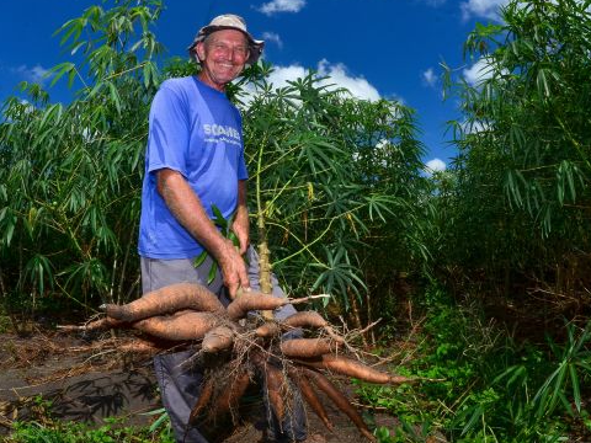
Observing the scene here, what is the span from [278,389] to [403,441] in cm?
78

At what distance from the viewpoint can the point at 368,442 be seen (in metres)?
2.34

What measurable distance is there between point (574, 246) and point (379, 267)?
1243mm

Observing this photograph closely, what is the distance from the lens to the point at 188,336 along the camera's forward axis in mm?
1713

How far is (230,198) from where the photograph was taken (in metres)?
2.08

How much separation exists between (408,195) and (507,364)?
1279 mm

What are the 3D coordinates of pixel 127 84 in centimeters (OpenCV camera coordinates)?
(-93, -76, 337)

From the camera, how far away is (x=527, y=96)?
2681mm

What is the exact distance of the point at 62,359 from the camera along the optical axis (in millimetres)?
3836

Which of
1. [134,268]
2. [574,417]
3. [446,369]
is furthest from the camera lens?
[134,268]

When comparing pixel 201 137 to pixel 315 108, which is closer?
pixel 201 137

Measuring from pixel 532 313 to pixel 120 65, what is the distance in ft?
9.52

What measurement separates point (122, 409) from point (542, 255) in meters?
3.03

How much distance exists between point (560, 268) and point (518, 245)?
2.82 ft

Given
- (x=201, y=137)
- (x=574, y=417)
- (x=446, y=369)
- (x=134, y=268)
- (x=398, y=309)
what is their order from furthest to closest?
(x=398, y=309) → (x=134, y=268) → (x=446, y=369) → (x=574, y=417) → (x=201, y=137)

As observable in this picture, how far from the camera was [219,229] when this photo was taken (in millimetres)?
2026

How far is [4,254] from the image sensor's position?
5.15 metres

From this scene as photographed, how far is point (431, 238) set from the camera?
183 inches

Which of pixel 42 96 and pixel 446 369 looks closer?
pixel 446 369

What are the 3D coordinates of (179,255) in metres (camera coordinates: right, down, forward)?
(-0.37, 0.11, 1.96)

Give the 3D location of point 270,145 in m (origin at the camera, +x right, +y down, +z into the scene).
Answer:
(-0.13, -0.39, 3.14)

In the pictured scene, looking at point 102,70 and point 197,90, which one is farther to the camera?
point 102,70

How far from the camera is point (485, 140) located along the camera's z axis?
12.6 ft
